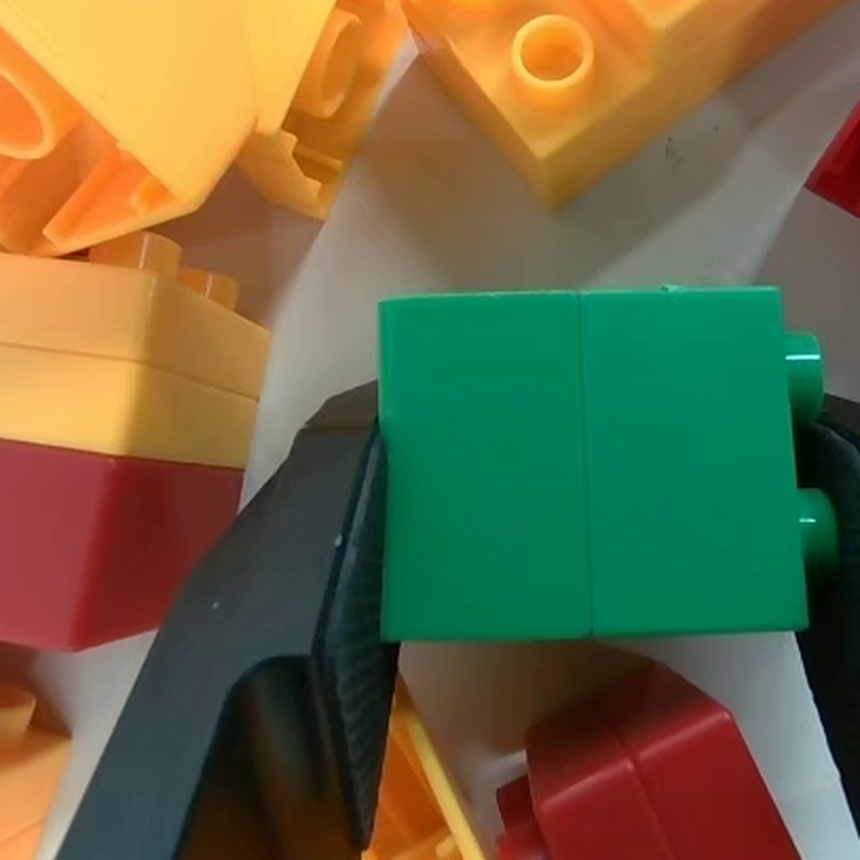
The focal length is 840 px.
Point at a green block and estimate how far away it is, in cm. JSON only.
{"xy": [480, 368], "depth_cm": 8.1}
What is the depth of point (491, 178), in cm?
11.7
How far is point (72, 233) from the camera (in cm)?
9.0
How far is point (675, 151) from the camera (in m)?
0.12
